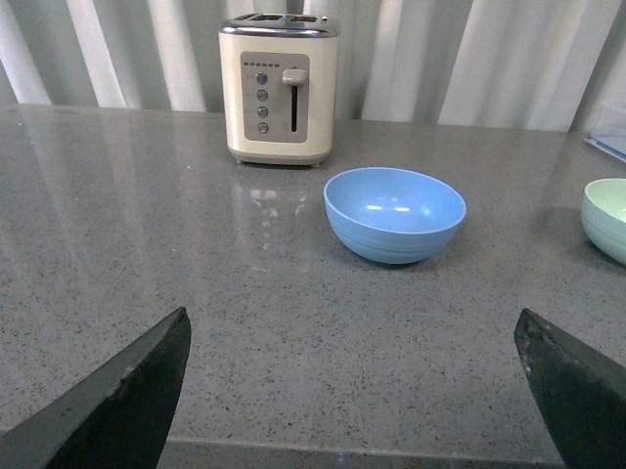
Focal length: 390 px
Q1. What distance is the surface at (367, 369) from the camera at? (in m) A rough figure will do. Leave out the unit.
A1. 0.26

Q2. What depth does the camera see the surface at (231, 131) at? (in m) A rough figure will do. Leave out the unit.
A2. 0.53

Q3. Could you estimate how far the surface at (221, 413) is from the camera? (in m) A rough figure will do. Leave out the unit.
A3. 0.24

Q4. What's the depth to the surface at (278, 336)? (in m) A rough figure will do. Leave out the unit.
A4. 0.29

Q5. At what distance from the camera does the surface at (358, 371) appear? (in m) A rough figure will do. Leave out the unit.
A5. 0.26

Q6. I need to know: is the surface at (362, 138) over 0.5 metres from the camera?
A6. Yes.

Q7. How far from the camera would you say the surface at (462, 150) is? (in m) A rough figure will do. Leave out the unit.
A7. 0.67

